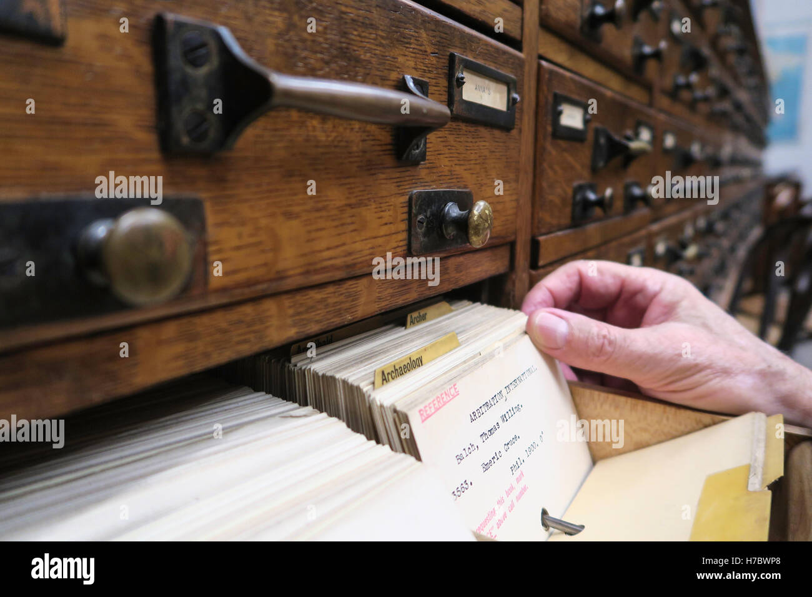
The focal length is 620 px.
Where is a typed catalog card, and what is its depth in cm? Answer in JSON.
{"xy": [504, 442], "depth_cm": 25.0}
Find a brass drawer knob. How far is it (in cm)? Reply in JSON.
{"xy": [137, 255], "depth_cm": 14.6}
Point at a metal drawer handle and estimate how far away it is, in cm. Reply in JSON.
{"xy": [263, 91], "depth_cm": 16.6}
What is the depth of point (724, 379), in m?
0.299
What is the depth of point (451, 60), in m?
0.253
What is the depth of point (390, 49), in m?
0.223
